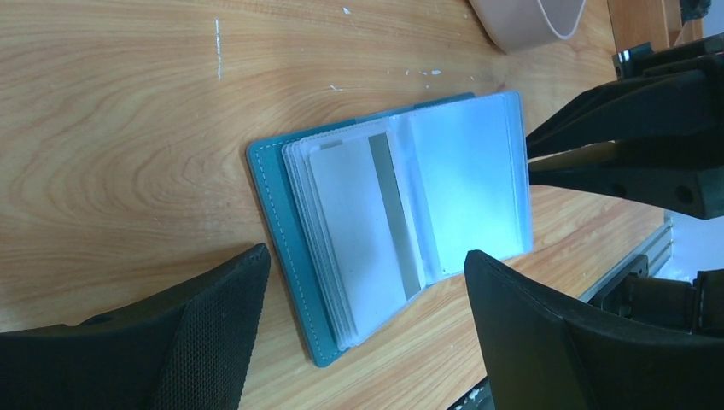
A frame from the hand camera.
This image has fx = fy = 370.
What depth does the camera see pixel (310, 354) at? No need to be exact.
0.17 metres
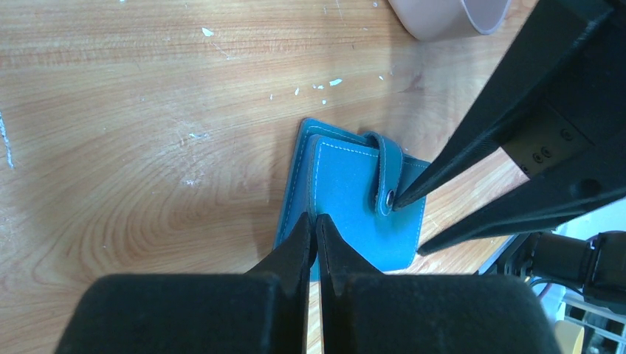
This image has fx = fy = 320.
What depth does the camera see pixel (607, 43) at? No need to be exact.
0.11 metres
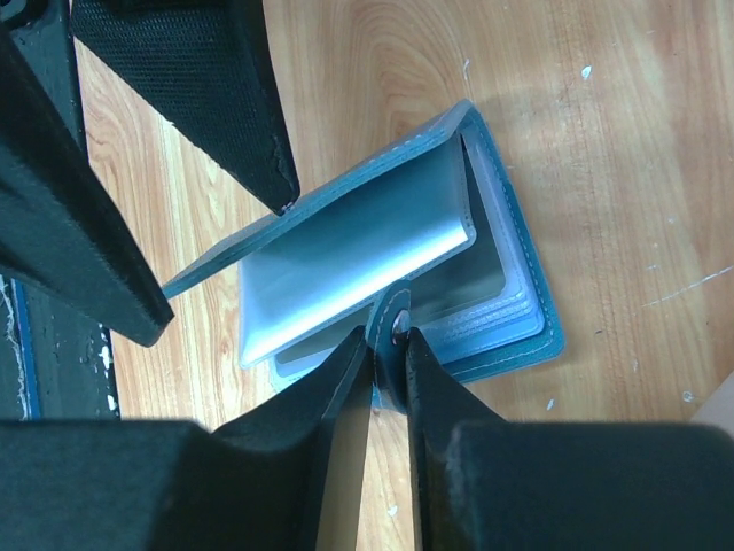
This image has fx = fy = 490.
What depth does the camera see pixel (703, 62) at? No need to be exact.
0.13 metres
